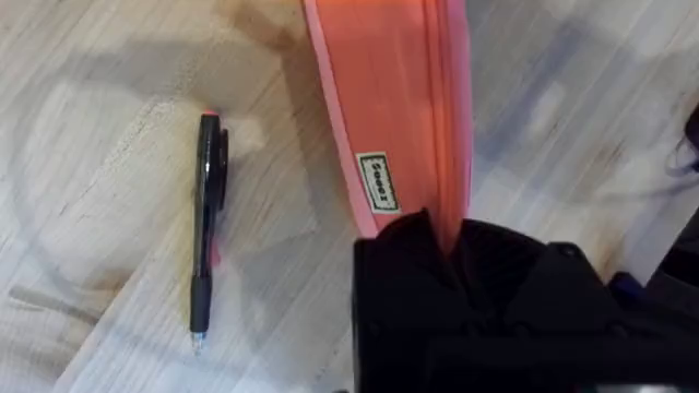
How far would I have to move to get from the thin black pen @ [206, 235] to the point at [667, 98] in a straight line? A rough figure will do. 374 millimeters.
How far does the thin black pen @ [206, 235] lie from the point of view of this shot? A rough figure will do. 230 millimeters.
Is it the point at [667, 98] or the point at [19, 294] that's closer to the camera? The point at [19, 294].
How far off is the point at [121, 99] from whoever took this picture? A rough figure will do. 215 millimeters.
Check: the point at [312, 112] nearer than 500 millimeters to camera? Yes.
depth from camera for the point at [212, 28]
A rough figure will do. 222 millimeters.
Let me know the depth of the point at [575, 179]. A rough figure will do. 313 millimeters.
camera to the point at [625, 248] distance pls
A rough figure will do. 340 millimeters.
